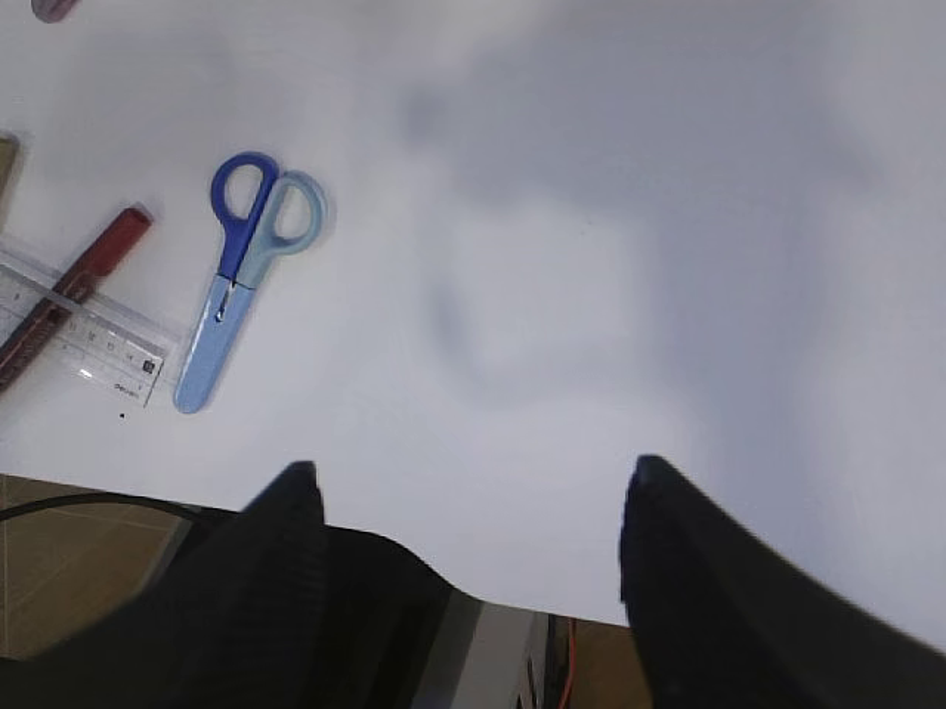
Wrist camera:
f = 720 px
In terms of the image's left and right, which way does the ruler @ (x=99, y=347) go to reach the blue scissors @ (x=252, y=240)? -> Right.
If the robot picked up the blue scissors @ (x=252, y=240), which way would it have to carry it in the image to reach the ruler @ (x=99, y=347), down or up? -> Down.
